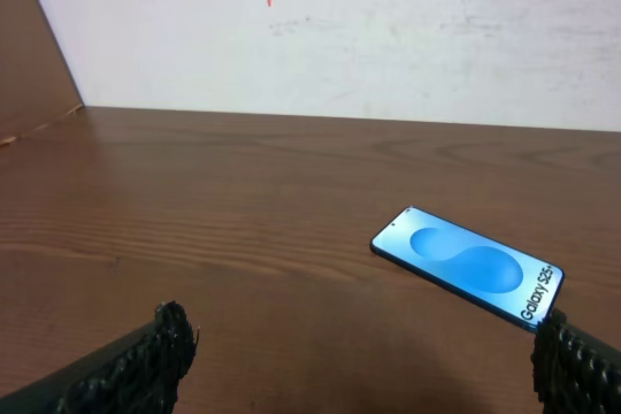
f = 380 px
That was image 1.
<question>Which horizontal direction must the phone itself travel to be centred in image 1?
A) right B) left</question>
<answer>B</answer>
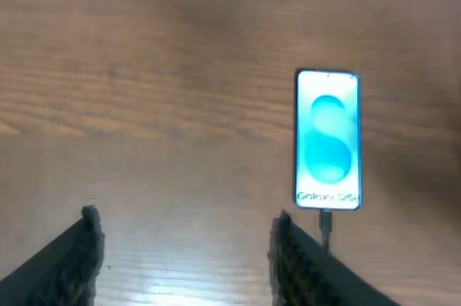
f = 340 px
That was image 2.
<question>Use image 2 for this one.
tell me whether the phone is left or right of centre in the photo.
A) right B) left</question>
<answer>A</answer>
